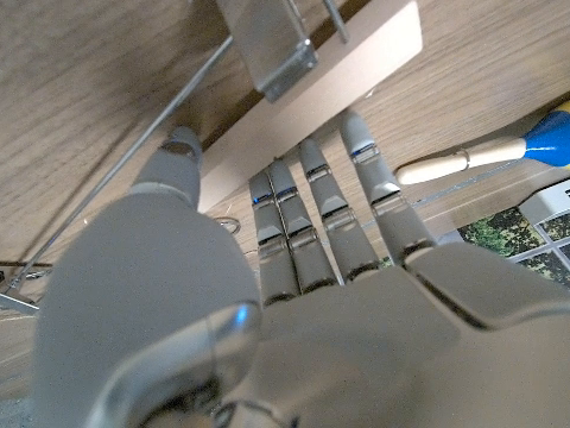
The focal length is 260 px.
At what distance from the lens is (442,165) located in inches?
9.52

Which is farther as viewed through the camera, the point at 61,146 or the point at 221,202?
the point at 221,202

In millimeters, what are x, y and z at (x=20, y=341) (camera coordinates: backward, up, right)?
(-325, -151, -340)

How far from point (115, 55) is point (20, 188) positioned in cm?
9.2

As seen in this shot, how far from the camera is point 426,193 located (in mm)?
334

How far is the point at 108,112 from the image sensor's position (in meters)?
0.116

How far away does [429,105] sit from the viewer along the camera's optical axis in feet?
0.613

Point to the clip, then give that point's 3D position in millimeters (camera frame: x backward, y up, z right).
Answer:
(273, 50), at (-73, 41, -3)

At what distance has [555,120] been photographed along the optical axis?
22.9cm

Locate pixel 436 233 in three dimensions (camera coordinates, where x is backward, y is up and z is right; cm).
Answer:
(-54.9, -3.8, 30.8)

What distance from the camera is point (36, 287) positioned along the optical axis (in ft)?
0.731

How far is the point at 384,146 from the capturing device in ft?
0.699

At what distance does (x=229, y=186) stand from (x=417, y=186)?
0.778 feet

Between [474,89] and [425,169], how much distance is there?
0.226 ft

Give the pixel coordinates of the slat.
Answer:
(317, 101)

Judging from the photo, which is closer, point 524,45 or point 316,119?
point 316,119

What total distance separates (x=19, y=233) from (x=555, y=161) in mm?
408

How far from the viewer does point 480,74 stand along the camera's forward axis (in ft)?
0.581

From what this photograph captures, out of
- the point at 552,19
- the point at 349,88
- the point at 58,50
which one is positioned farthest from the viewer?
the point at 552,19
